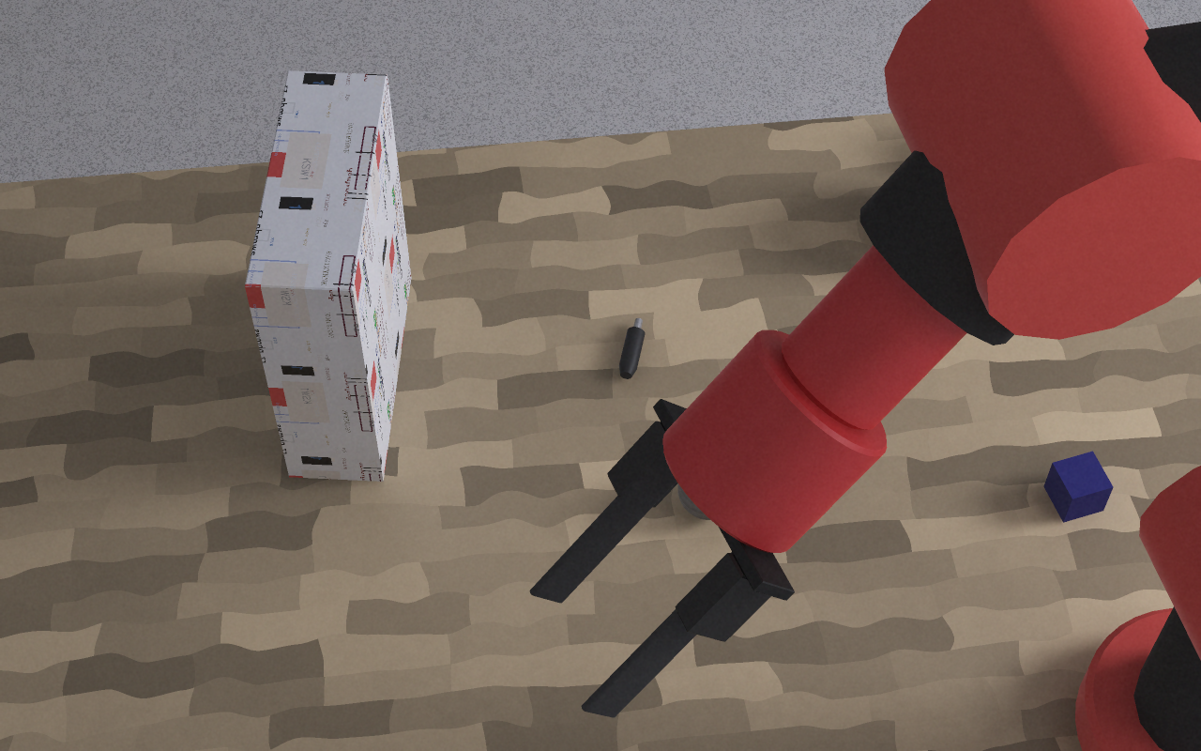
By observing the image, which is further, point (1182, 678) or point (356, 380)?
point (356, 380)

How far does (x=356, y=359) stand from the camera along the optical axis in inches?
44.63

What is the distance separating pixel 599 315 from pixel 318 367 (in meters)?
0.247

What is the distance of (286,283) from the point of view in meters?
1.082

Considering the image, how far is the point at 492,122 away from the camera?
229.7 cm

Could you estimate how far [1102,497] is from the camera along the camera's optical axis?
3.997 ft

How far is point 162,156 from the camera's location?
2263 mm

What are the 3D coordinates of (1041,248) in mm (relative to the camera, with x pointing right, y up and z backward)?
(158, 46, -693)

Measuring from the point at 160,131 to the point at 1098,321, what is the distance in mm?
1718

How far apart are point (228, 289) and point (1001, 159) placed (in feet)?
2.475

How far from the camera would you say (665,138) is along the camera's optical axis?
141.7 centimetres

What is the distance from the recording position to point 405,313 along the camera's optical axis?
4.323 ft

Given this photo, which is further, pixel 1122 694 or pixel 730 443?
pixel 1122 694

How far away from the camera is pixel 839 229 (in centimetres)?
136.8

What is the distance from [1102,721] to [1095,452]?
21.3cm

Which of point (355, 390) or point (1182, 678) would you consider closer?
point (1182, 678)

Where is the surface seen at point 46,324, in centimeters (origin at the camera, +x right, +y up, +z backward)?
(-37.7, 3.5, -131.5)

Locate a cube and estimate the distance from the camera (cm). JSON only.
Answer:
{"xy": [1078, 486], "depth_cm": 121.2}
